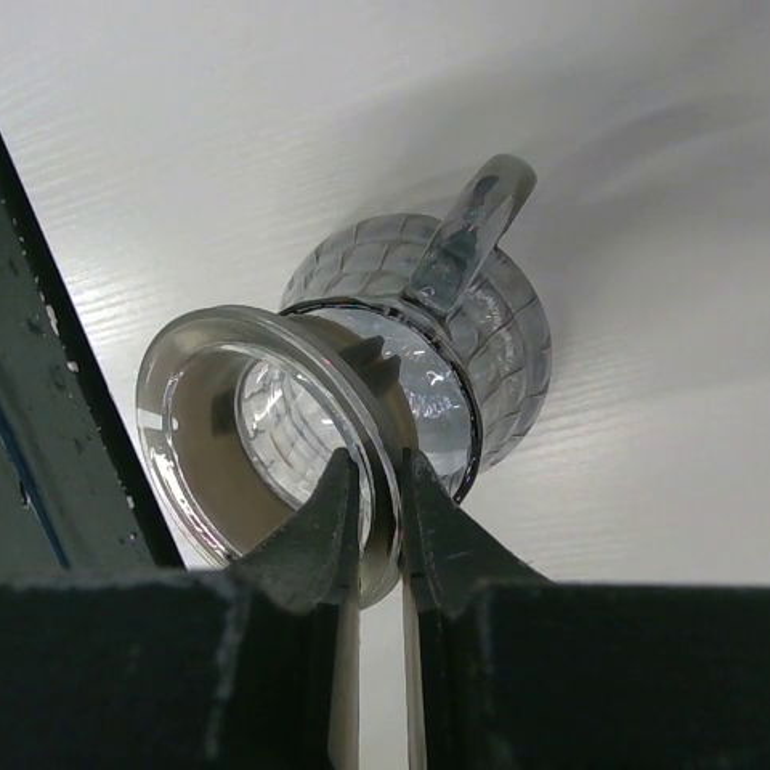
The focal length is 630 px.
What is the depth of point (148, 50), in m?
0.254
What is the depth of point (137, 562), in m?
0.342
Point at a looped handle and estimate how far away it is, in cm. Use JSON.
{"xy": [514, 185], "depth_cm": 22.9}
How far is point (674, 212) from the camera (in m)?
0.224
